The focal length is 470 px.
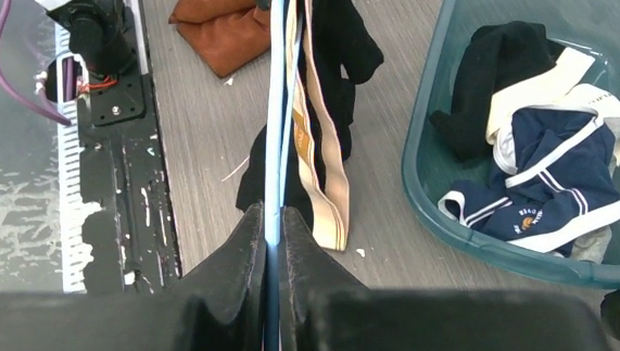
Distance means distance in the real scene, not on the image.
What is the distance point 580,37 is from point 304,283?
64.1 centimetres

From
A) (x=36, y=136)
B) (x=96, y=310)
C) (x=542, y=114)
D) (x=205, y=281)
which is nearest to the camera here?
(x=96, y=310)

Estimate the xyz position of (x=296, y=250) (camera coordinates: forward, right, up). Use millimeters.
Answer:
(104, -3, -16)

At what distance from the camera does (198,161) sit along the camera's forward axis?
0.565 m

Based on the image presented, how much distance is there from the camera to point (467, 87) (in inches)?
19.81

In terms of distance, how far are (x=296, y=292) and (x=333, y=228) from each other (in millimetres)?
412

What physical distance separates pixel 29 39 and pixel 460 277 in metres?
0.664

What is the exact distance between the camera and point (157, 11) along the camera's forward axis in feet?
2.218

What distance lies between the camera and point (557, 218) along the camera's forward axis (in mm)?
460

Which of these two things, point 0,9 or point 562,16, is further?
point 0,9

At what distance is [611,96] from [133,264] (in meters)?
0.555

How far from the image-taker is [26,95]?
24.09 inches

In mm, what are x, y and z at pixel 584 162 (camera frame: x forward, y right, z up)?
(475, 269, 13)

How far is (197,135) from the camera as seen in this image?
22.83 inches

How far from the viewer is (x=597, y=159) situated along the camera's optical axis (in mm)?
475

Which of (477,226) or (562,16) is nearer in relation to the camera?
(477,226)

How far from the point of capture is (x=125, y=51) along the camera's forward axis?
59.9 centimetres

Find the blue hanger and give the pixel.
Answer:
[279,57]
